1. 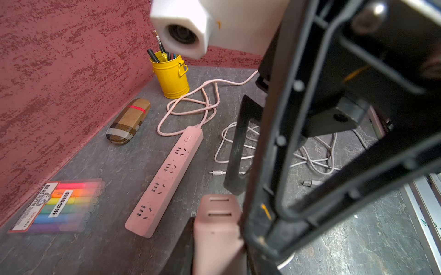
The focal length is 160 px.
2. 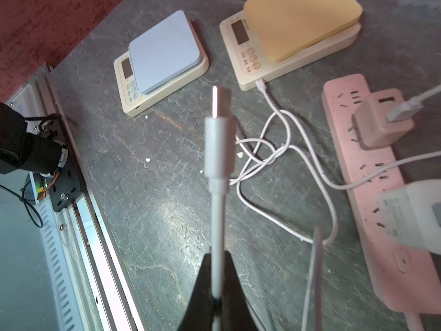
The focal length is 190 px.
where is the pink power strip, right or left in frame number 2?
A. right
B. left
A. right
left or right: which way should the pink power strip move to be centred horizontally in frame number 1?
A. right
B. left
A. right
